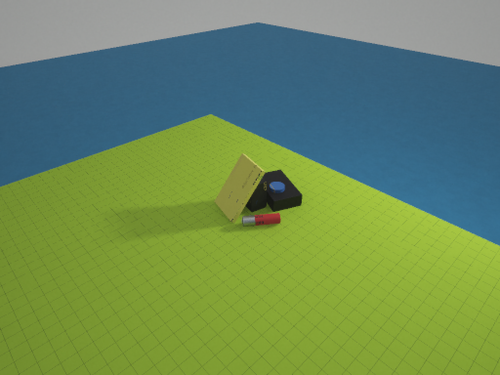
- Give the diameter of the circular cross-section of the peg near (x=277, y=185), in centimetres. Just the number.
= 3
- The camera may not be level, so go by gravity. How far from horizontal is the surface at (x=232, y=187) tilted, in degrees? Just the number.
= 55
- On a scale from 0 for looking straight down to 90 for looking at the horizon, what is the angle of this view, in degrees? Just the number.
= 56
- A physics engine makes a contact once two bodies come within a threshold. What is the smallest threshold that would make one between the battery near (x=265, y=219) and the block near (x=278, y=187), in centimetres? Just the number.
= 2
